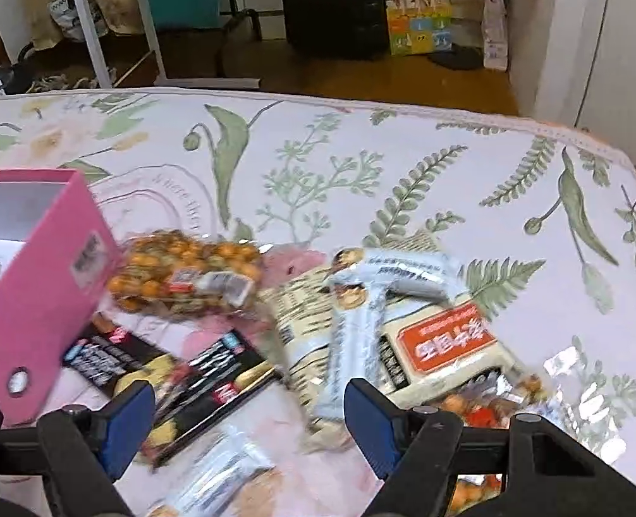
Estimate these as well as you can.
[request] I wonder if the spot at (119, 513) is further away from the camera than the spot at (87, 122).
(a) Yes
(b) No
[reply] b
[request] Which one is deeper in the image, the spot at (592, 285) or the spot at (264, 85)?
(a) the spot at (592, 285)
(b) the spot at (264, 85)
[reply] b
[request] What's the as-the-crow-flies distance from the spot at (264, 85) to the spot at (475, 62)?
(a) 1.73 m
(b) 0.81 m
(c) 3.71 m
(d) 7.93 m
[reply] b
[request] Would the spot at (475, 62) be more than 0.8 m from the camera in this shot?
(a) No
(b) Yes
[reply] b
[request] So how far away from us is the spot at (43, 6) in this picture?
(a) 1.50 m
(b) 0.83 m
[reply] a
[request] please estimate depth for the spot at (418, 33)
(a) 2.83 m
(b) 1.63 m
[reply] b
